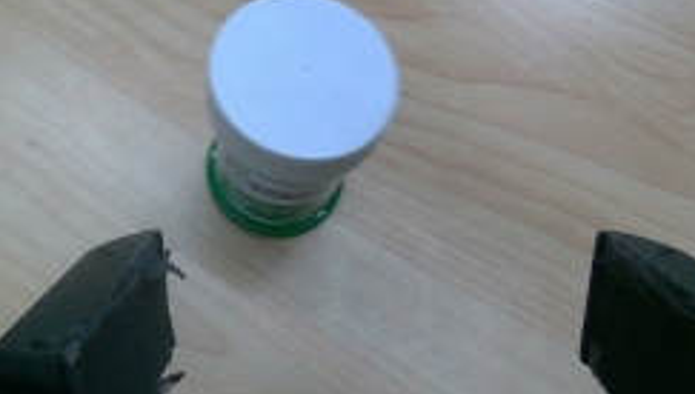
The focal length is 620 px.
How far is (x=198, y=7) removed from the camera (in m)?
0.193

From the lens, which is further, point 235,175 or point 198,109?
point 198,109

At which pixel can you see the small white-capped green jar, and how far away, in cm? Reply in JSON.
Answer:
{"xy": [298, 109], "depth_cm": 12.7}

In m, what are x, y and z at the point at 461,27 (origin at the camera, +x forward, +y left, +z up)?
(0.212, -0.038, 0.056)

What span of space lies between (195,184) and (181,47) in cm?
4.4

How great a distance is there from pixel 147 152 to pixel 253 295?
0.050 metres

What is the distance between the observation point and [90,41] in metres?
0.181

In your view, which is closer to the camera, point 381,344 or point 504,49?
point 381,344

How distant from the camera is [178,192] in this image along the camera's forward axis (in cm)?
17.0

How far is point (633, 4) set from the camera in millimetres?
233

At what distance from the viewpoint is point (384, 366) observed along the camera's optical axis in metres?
0.164

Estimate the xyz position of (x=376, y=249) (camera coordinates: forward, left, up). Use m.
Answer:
(0.176, -0.008, -0.015)

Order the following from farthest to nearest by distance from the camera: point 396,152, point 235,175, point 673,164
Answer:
1. point 673,164
2. point 396,152
3. point 235,175

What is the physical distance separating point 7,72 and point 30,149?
2.5 centimetres

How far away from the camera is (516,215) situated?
0.624 ft

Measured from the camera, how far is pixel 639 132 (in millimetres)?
212

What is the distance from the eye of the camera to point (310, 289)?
168mm

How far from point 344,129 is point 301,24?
26 millimetres
